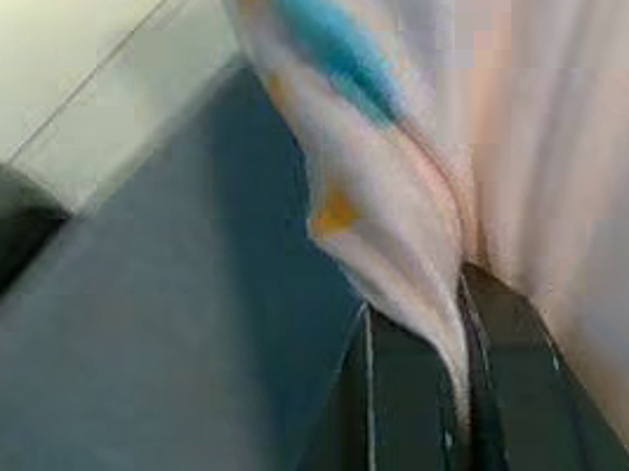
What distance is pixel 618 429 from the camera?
8.8 cm

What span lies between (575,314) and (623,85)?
0.026m

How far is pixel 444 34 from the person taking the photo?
10.6 cm

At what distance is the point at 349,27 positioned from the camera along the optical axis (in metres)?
0.107

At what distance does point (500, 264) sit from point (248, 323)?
0.239 metres

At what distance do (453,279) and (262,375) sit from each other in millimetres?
231

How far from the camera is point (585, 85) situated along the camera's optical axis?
0.104 metres

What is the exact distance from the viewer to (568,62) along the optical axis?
0.346ft

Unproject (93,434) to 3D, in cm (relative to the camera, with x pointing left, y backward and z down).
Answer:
(7.3, -32.8, 6.6)

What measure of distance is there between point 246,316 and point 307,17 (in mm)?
235

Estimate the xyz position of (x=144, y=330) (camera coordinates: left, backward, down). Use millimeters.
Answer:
(59, -344, 33)

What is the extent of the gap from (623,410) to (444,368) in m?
0.018

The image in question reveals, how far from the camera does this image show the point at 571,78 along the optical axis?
0.105 m

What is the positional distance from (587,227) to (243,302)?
0.248 meters

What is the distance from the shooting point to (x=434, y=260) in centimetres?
9.5

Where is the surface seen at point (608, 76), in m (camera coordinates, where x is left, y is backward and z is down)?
(-0.032, -0.103, -0.017)

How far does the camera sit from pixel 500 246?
0.102 metres

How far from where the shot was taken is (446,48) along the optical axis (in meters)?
0.105
